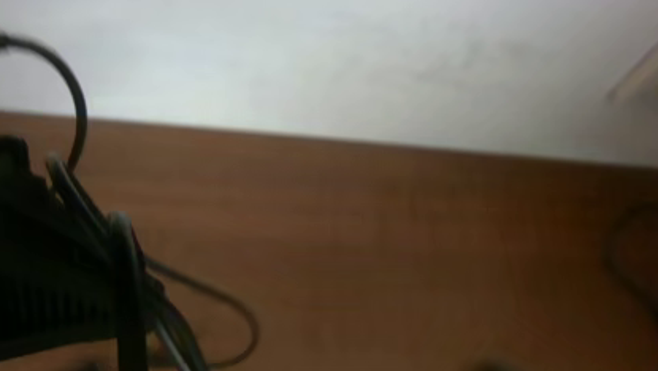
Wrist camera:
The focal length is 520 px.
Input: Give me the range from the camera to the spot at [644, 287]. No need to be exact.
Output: ~67 centimeters.
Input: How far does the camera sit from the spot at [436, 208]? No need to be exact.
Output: ~67 centimeters.
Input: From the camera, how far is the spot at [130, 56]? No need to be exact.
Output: ~55 centimeters.
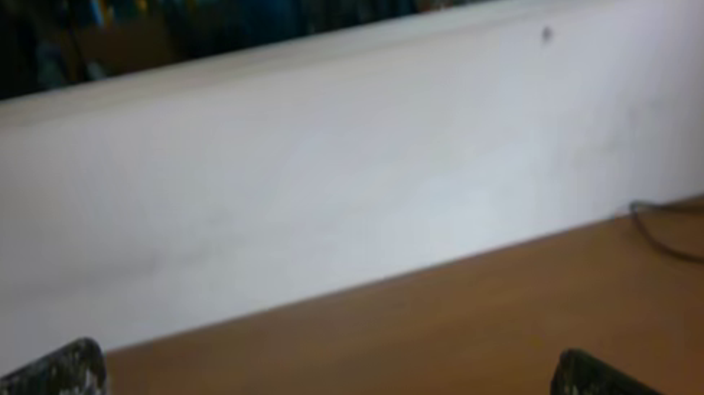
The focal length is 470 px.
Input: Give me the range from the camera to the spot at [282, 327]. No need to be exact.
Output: ~69 centimeters.
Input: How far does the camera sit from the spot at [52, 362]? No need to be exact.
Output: ~8 centimeters.
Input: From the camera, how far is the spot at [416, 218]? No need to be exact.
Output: ~75 centimeters.
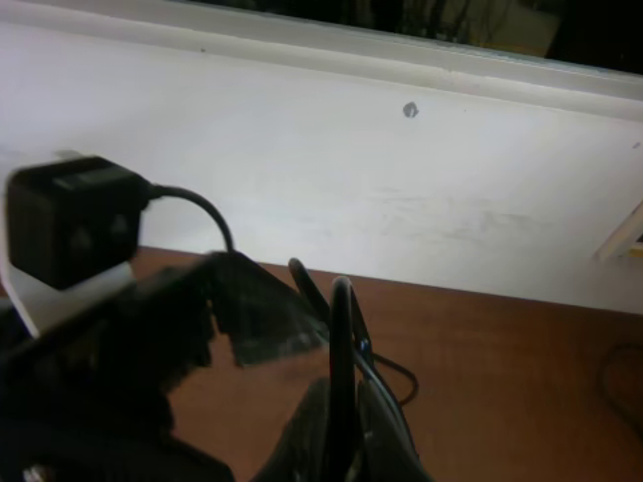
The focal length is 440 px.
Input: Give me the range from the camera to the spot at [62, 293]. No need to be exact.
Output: ~19 centimeters.
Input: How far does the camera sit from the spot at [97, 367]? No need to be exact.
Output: ~18 centimeters.
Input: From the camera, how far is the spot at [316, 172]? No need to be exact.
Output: ~58 centimeters.
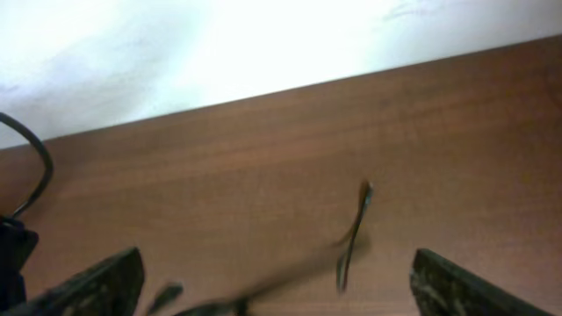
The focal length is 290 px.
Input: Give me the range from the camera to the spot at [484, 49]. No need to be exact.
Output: ~51 centimeters.
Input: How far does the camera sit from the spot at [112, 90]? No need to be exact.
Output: ~52 centimeters.
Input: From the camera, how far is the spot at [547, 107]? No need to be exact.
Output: ~46 centimeters.
